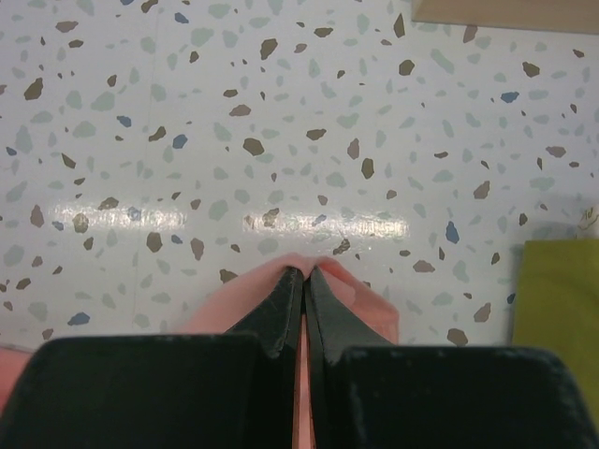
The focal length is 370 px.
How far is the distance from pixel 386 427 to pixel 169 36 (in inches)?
16.43

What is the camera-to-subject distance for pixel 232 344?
34mm

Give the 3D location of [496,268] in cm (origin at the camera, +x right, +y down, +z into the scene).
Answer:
(18.4, 3.8, 35.5)

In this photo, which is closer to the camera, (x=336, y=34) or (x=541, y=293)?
(x=541, y=293)

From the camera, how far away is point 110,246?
340 mm

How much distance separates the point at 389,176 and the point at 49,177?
324 millimetres

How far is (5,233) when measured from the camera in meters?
0.34

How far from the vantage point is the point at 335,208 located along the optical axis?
353mm

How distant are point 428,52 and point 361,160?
13.4cm

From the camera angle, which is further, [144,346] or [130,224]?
[130,224]

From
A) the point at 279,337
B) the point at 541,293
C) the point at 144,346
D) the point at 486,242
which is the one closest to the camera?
the point at 144,346

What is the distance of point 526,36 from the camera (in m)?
0.38

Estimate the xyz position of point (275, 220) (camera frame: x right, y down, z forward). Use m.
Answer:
(-0.030, -0.009, 0.350)

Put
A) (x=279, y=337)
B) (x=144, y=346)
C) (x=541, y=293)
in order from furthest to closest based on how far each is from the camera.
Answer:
(x=541, y=293) > (x=279, y=337) > (x=144, y=346)

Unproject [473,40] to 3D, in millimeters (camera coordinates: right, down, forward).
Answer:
(172, -196, 376)

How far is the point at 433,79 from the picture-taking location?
37.0cm

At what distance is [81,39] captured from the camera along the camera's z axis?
35.7 cm

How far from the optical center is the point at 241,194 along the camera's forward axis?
350 mm

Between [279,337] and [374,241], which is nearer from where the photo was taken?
[279,337]

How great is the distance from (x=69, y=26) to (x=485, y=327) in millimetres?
499

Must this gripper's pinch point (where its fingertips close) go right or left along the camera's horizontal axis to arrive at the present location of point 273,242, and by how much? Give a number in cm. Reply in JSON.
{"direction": "left", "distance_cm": 3.0}

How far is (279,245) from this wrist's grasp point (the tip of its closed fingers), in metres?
0.20

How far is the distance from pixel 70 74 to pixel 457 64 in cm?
38.4

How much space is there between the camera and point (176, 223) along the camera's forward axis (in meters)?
0.34

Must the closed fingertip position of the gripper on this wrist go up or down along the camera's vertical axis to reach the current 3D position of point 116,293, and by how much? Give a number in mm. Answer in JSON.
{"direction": "down", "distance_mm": 40}

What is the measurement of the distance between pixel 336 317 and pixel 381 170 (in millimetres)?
287

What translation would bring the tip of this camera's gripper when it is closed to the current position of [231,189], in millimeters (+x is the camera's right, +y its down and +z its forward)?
(-70, -57, 201)
